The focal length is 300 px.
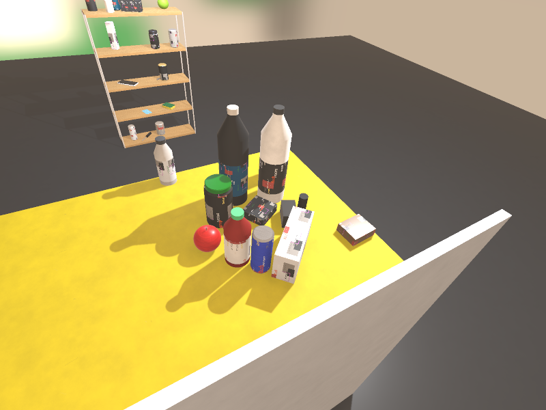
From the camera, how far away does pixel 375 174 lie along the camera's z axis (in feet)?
8.71

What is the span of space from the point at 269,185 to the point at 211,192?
0.20 meters

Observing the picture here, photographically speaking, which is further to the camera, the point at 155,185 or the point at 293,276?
the point at 155,185

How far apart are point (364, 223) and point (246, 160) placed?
1.316ft

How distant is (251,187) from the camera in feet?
3.36

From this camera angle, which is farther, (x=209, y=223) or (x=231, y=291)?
(x=209, y=223)

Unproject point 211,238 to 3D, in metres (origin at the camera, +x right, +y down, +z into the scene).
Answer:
(-0.158, 0.088, 0.771)

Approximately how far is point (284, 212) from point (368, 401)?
1075 millimetres

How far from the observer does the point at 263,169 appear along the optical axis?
0.89 metres

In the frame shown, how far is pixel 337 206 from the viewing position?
990 mm

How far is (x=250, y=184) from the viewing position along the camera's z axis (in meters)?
1.03

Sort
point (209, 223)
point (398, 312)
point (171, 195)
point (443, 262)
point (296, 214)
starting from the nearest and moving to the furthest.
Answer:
point (443, 262) < point (398, 312) < point (296, 214) < point (209, 223) < point (171, 195)

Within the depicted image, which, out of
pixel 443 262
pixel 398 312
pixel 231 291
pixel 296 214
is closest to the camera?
pixel 443 262

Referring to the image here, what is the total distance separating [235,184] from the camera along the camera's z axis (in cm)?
88.9

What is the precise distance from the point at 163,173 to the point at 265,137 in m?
0.37

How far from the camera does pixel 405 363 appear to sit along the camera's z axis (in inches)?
58.83

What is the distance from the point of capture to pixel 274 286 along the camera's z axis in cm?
75.0

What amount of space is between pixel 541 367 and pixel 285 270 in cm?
170.8

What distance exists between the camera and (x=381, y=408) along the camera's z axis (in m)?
1.34

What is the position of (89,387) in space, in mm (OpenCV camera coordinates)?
(-346, 344, 562)

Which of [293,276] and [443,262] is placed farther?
[293,276]

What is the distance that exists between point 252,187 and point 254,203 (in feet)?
0.38

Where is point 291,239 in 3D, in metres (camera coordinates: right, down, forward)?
(0.047, 0.086, 0.744)
